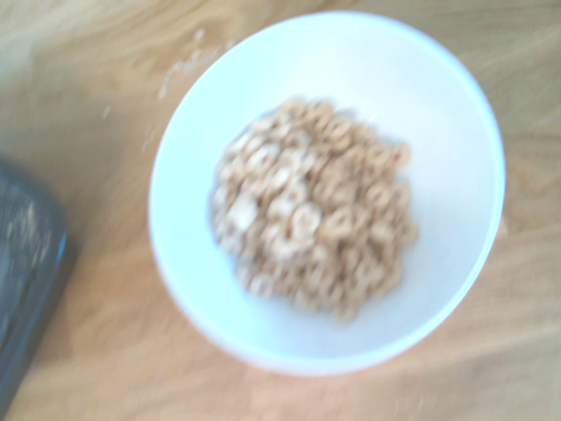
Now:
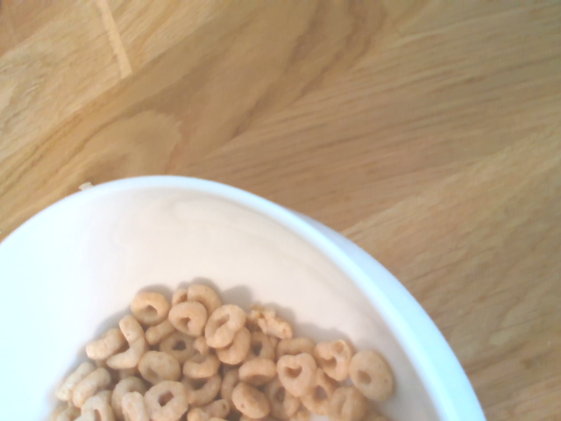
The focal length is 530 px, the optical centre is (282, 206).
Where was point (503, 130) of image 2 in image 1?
[467, 43]
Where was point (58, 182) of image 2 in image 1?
[177, 27]
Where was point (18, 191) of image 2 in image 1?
[146, 28]
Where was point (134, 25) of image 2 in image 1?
out of view
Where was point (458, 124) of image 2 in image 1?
[443, 35]
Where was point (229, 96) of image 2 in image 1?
out of view
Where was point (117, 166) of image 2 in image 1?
[223, 24]
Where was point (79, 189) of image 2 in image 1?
[193, 34]
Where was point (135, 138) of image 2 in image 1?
[238, 8]
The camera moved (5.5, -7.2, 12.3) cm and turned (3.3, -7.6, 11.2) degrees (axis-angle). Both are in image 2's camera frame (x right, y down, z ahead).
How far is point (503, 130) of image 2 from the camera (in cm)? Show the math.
Match in image 1: (467, 43)
Lens distortion: small
With the camera's turn undone = (467, 43) rotated by (-3.3, 7.6, -11.2) degrees = (511, 27)
Disparity in y = 27 − 130 = -103 px
Pixels from centre = 27 − 206 = -179 px
Depth = (focal length × move down − pixels from centre × move ahead) ÷ disparity = (530 × (-7.2) − (-179) × 12.3) ÷ (-103) = (-3816 − (-2201.7)) ÷ (-103) = -1614.3 ÷ (-103) = 15.7 cm
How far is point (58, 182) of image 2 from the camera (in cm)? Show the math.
Match in image 1: (177, 27)
Lens distortion: small
With the camera's turn undone = (177, 27) rotated by (-3.3, 7.6, -11.2) degrees = (221, 80)
Disparity in x = 221 − 58 = 163 px
Pixels from centre = 221 − 282 = -61 px
Depth = (focal length × move right − pixels from centre × move ahead) ÷ disparity = (530 × 5.5 − (-61) × 12.3) ÷ 163 = (2915 − (-750.3)) ÷ 163 = 3665.3 ÷ 163 = 22.5 cm
